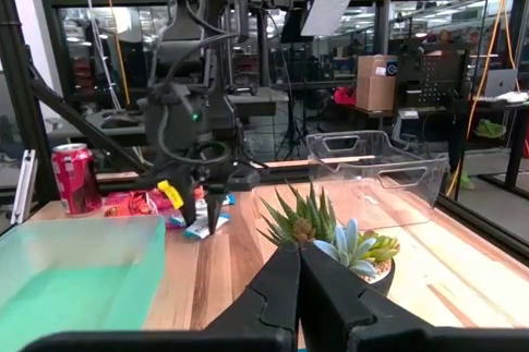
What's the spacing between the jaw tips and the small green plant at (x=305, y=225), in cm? 22.9 cm
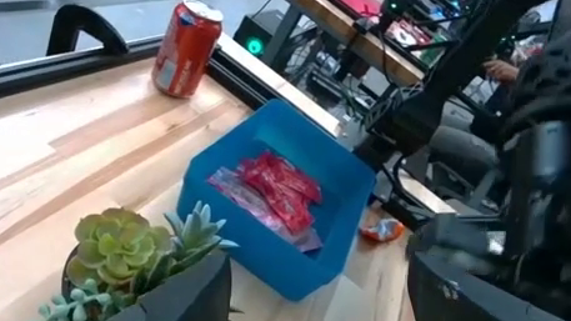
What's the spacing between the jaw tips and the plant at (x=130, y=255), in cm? 20.5 cm
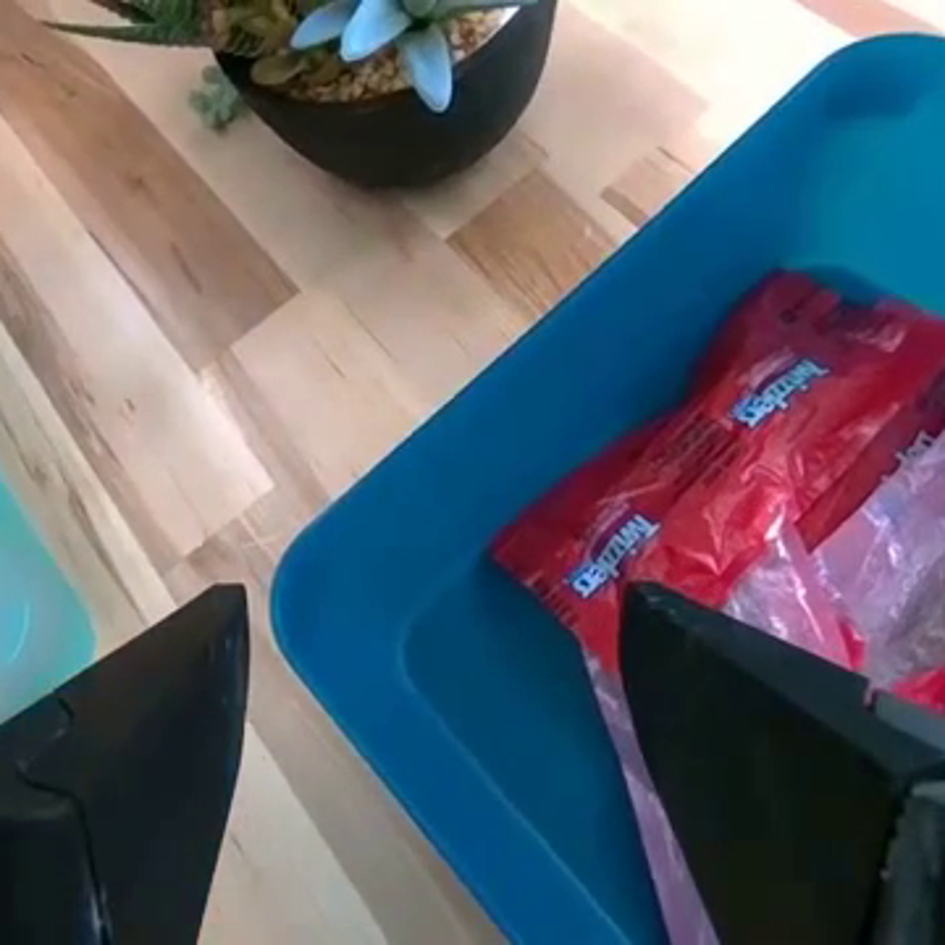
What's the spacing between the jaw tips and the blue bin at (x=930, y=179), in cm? 16.5 cm
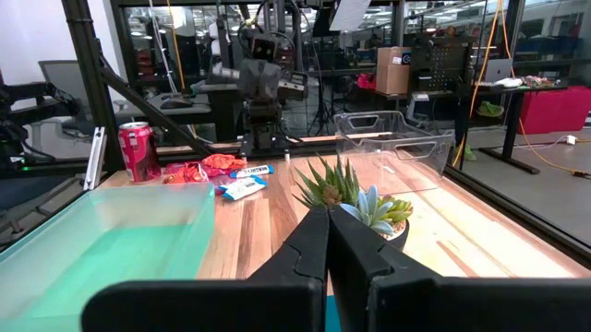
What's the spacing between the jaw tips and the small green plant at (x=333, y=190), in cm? 22.9 cm
